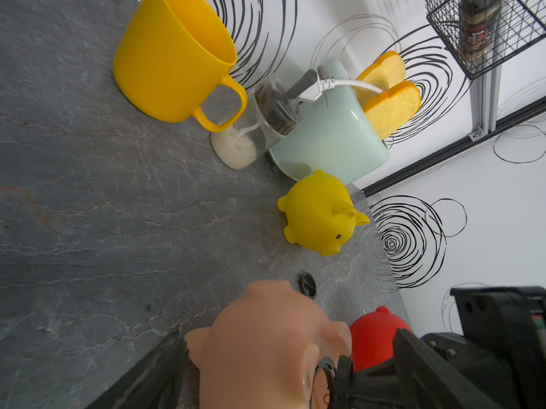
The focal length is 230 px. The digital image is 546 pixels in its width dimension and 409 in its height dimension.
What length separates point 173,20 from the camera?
18.2 cm

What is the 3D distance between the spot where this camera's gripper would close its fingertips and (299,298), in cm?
7.9

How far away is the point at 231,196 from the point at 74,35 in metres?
0.202

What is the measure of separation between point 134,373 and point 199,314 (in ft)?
0.472

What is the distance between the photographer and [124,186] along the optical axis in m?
0.204

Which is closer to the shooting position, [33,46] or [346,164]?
[33,46]

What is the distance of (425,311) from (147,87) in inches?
34.22

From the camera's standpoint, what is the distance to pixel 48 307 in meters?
0.144

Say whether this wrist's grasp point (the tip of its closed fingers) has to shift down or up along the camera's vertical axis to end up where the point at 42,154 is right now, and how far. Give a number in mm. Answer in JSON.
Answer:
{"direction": "up", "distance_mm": 84}

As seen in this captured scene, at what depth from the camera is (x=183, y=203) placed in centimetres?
24.1

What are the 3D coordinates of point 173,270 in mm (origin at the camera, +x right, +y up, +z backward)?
(-86, -54, -205)

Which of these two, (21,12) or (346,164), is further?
(346,164)

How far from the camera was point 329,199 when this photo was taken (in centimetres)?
31.2

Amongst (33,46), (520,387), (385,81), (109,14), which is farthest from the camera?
(385,81)

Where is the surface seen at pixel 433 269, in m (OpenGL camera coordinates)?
(0.522, -0.197, -0.704)

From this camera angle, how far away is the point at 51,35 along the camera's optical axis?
0.211m

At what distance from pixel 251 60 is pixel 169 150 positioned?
28.9 centimetres

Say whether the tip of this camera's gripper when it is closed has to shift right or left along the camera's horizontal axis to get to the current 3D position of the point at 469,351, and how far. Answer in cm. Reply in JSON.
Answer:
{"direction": "right", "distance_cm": 9.8}

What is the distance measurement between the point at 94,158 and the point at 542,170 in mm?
985

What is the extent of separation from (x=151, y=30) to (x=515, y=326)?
0.297 m

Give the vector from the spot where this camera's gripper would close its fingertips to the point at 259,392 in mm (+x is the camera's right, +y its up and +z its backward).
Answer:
(-14, -46, -32)

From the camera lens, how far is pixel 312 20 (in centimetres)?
40.3

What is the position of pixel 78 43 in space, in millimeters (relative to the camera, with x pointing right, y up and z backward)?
(-179, 140, -227)

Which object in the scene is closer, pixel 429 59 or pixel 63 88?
pixel 63 88

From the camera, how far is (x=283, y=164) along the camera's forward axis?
1.255ft

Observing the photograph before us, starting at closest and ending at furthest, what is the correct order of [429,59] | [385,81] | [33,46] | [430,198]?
1. [33,46]
2. [385,81]
3. [429,59]
4. [430,198]

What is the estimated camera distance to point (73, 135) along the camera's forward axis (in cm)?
19.1
